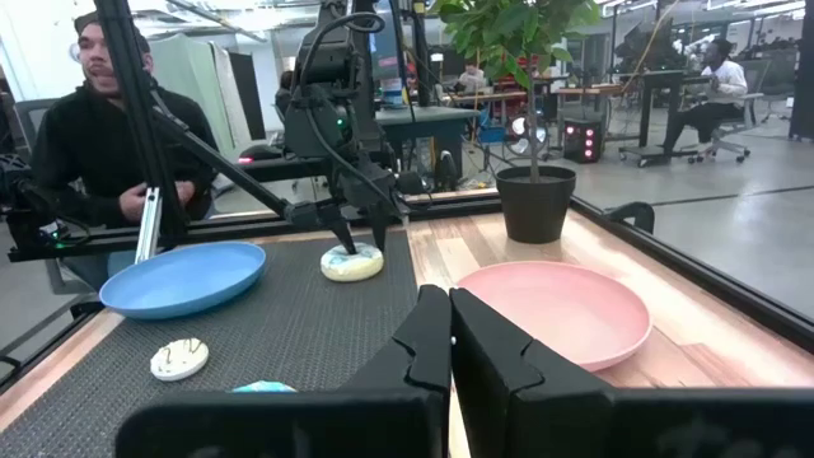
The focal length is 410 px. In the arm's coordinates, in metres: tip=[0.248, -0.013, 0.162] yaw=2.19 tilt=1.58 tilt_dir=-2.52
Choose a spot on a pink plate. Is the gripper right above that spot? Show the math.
Pink plate: at (580, 312)
Going straight down, the gripper lands: below the image
Gap right in the image ≈ 0.164 m
Gap up in the image ≈ 0.278 m
Image right, in the arm's axes = (cos(yaw), sin(yaw)) = (cos(2.19), sin(2.19)) = (-0.580, 0.814)
Image up, in the arm's axes = (-sin(yaw), cos(yaw)) = (-0.814, -0.580)
Move = gap right × image right + gap up × image up = 0.164 × (-0.580, 0.814) + 0.278 × (-0.814, -0.580) = (-0.321, -0.028) m
Goal = tip + move = (0.248, -0.013) + (-0.321, -0.028) = (-0.073, -0.041) m
Length of the move = √((-0.321)² + (-0.028)²) = 0.322 m
Lined up (within 0.02 m)? 0.322 ≥ 0.02, so no
